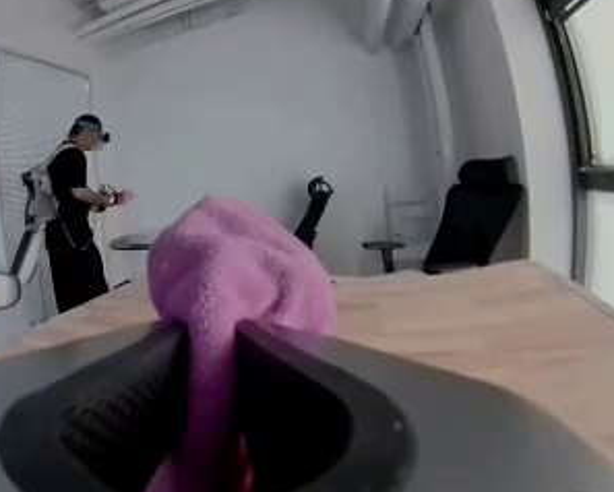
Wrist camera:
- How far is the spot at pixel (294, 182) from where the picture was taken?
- 260.3cm.
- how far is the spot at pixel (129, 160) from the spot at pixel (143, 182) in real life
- 30.1cm.
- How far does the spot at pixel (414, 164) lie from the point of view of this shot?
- 247.0cm.
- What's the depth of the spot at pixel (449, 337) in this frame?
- 64.0cm.
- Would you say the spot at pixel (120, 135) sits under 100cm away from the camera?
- No.
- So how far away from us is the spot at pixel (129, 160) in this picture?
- 271.3cm.
